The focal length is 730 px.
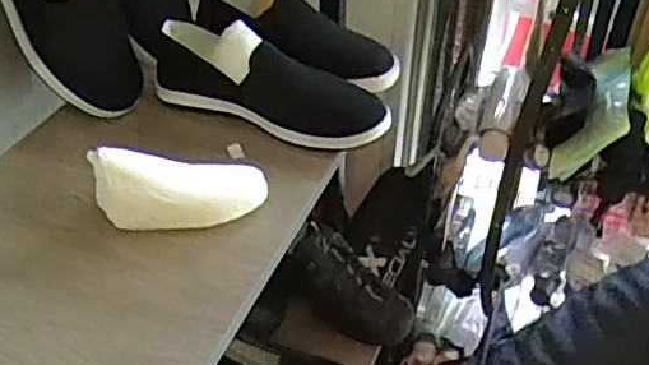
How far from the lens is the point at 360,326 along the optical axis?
102.3 cm

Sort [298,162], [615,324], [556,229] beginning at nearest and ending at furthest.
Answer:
[615,324] < [298,162] < [556,229]

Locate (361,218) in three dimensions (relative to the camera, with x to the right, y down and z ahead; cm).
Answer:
(5.9, 5.8, 115.2)

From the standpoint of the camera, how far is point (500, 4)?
57.62 inches

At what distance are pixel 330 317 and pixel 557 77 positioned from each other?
49.9cm

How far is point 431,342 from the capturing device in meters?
1.209

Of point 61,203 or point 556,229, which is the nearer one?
point 61,203

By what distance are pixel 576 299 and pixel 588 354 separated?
3.8cm

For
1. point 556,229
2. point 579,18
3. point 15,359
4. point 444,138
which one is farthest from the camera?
point 579,18

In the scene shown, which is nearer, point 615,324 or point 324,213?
point 615,324

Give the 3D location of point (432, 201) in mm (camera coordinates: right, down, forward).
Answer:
(164, 28, 1093)

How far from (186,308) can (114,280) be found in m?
0.068

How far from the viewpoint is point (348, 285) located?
100.4cm

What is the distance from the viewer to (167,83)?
76.2 cm

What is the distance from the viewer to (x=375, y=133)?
706mm

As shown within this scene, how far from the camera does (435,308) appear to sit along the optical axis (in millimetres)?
1388

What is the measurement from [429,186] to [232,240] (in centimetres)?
51.3

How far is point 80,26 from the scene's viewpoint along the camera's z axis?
67.6 centimetres

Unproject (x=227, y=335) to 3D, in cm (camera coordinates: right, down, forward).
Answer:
(-7.0, 11.1, 53.3)

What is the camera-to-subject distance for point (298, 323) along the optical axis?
1.009 m

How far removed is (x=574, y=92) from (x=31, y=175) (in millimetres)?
698

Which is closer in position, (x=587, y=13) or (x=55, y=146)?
(x=55, y=146)

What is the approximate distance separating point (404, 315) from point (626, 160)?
37.3cm
